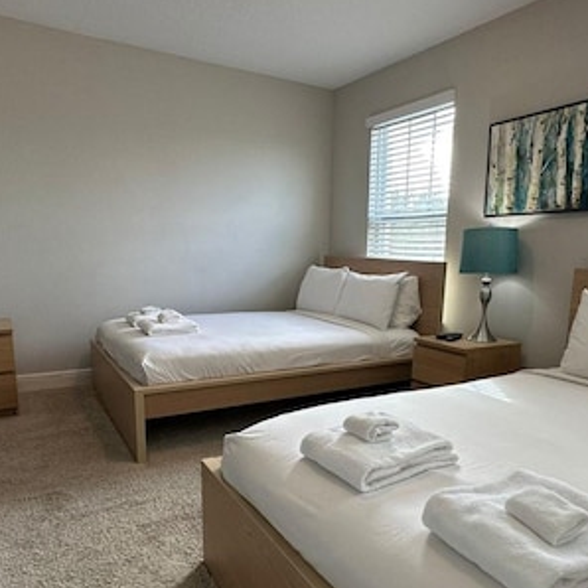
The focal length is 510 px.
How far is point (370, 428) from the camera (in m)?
1.42
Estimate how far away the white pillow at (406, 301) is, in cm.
367.8
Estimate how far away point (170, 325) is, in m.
3.12
